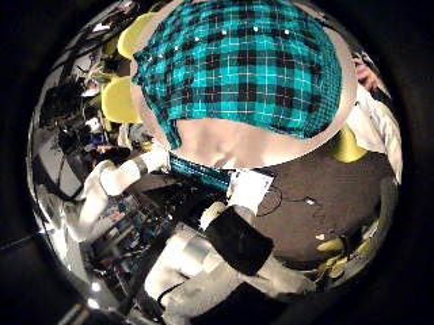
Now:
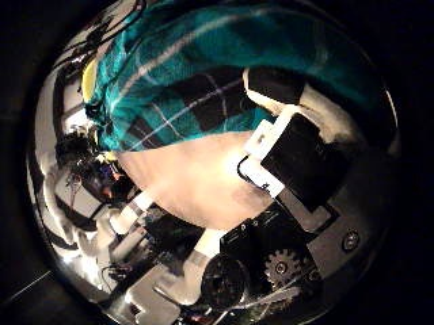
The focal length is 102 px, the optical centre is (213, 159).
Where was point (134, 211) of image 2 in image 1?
[139, 169]
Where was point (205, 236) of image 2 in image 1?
[240, 192]
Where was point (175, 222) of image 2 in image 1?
[188, 188]
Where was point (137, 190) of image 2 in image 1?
hidden
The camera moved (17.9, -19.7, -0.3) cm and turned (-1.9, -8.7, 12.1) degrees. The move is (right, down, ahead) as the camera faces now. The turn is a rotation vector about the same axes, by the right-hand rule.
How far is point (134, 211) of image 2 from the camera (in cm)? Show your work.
Match in image 1: (139, 169)
Lens distortion: too large to triangulate
Estimated depth ≈ 42.7 cm
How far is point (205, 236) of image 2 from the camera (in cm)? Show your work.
Match in image 1: (240, 192)
Lens distortion: too large to triangulate
Estimated depth ≈ 30.3 cm
